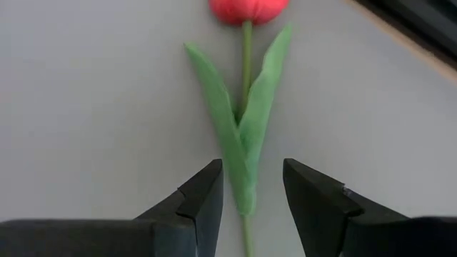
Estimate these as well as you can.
Across and up/down, how far is the red tulip near [233, 11] from where the TCP is pointing, in metres? Count right and up as positive.
(-0.009, 0.072)
Tell me how far the end effector's fingertips are from the flower stem near [248, 23]. Use metres.
0.073
How far from the camera would you say the green leaf near [216, 95] is, in metres?
0.123
The green leaf near [216, 95] — how much sideways and how much up or down to line up, in metres? Positive means right and up.
(-0.017, 0.031)
